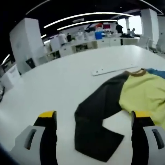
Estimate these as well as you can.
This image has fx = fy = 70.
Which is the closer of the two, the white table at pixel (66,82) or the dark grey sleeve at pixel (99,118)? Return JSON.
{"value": "dark grey sleeve"}
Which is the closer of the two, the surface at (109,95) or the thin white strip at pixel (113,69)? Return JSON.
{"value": "surface at (109,95)"}
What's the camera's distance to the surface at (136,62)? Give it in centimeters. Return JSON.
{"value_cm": 37.3}
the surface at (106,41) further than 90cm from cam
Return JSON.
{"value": true}
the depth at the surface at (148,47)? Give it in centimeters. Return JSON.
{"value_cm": 144.3}
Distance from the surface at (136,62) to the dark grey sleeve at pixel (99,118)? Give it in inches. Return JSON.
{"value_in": 17.0}
